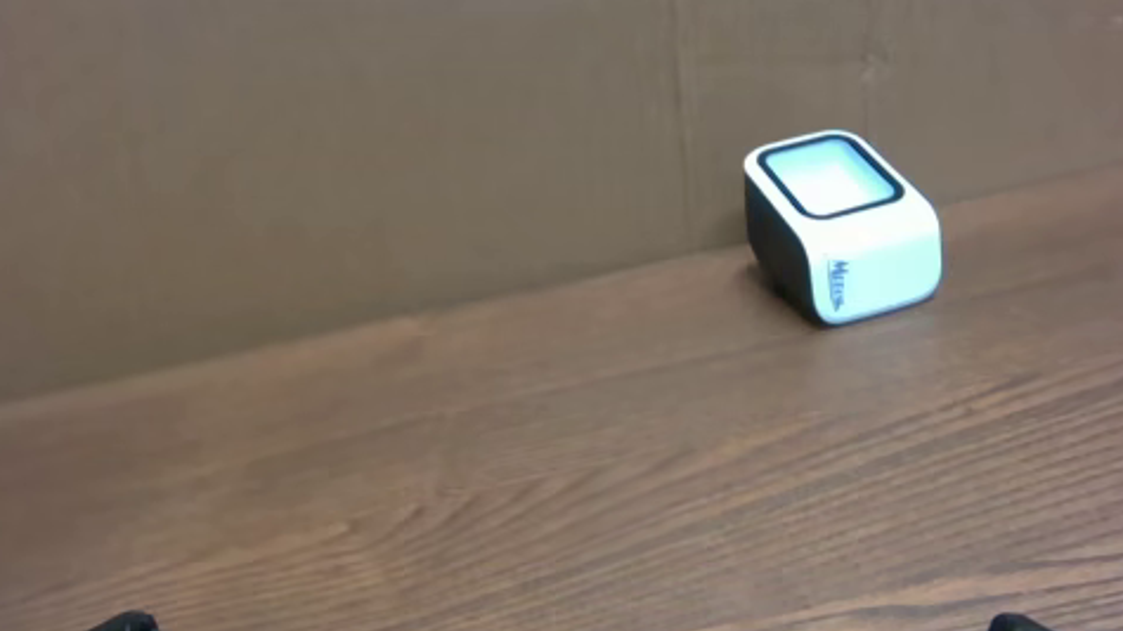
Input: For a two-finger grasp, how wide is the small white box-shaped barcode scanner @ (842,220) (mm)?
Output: The true width of the small white box-shaped barcode scanner @ (842,220) is 114 mm.
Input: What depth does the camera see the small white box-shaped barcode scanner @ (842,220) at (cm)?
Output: The small white box-shaped barcode scanner @ (842,220) appears at a camera distance of 47.1 cm.
